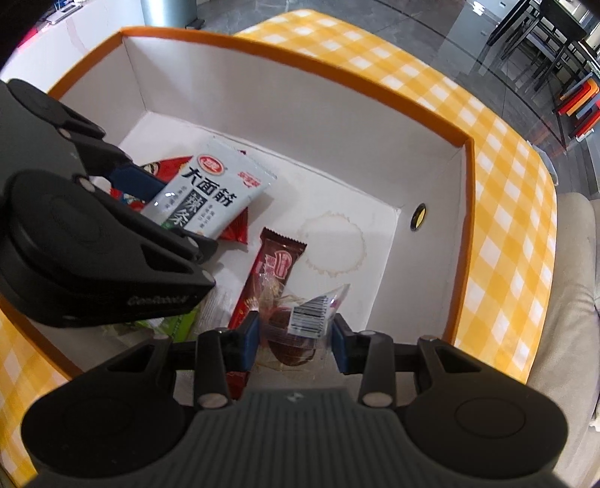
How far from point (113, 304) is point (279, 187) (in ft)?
0.633

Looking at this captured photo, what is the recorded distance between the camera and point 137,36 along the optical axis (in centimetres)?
15.0

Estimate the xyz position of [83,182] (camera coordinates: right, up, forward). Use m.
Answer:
(-0.077, 0.026, 0.078)

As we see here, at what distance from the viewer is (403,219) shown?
232mm

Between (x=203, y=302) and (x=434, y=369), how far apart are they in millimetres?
172

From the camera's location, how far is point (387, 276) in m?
0.219

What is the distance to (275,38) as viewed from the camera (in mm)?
318

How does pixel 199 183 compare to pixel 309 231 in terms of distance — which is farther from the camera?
pixel 309 231

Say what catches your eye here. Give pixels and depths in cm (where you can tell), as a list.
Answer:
- clear-wrapped snack [296,323]
- brown bar [272,270]: 20.4 cm

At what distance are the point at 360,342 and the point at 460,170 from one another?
0.416ft

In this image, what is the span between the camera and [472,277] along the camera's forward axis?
24.6cm

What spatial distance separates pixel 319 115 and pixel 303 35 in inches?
10.61

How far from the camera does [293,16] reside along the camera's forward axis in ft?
1.153

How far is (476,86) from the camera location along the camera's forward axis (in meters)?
1.138

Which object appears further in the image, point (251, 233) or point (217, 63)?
point (251, 233)

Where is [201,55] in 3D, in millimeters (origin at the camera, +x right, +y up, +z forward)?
(-71, 147, 163)

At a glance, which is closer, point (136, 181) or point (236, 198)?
point (136, 181)

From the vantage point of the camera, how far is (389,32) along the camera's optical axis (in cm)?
113.2
